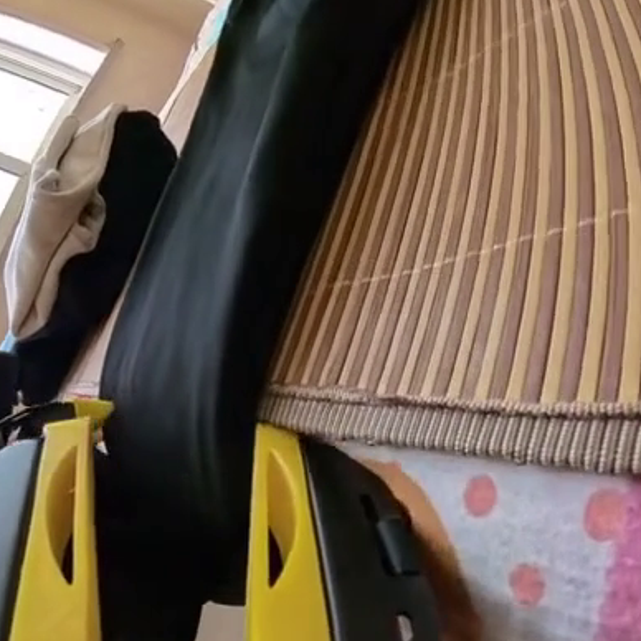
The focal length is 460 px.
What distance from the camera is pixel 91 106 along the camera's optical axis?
6.073 ft

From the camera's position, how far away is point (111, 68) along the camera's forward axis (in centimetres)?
191.2

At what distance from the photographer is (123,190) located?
2.171 ft

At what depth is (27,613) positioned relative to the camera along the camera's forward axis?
1.99 inches

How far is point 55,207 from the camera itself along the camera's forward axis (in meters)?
0.551

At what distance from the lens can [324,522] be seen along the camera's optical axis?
0.282 ft

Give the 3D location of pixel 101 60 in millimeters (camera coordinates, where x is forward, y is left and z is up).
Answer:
(1921, 917, 1308)

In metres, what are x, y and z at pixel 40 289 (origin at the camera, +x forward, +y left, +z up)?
(0.613, 0.412, 0.064)

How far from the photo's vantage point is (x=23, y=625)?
0.160ft

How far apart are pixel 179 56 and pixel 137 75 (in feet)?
0.784

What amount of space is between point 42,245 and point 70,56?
77.13 inches

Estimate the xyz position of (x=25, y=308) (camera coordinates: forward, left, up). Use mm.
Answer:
(624, 451, 39)

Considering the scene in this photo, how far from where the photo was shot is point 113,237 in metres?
0.639

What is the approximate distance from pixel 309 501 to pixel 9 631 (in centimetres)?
6.3

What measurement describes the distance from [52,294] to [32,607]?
26.89 inches

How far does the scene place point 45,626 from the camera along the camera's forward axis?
0.164 ft
